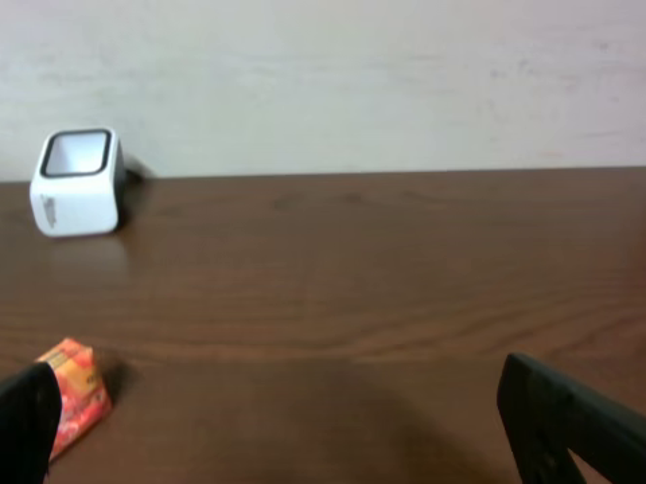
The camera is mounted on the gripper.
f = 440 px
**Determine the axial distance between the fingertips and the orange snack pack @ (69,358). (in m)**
Roughly 0.125 meters

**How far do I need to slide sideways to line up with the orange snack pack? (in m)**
Left 0.116 meters

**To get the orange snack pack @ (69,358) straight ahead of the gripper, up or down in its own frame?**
Down

